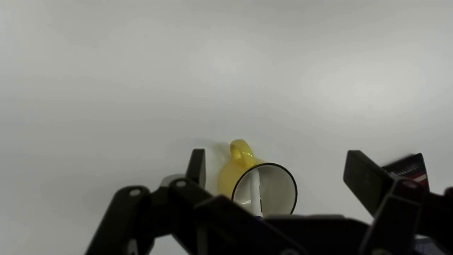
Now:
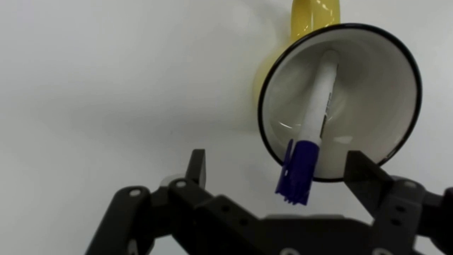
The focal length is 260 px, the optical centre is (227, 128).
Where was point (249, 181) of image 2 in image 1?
hidden
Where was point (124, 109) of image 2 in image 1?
hidden
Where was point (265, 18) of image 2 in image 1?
[216, 150]
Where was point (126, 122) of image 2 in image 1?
hidden
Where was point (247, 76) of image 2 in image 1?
[213, 181]
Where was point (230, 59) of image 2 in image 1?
hidden
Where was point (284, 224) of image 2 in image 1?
on the gripper
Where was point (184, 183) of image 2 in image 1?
on the gripper
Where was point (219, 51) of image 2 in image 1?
hidden
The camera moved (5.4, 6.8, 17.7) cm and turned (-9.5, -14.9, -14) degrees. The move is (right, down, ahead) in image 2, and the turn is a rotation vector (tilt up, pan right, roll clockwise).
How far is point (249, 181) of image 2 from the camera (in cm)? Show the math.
Match in image 1: hidden, so can't triangulate
Depth ≈ 26.7 cm
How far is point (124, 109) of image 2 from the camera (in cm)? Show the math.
Match in image 1: hidden, so can't triangulate
Depth ≈ 24.4 cm
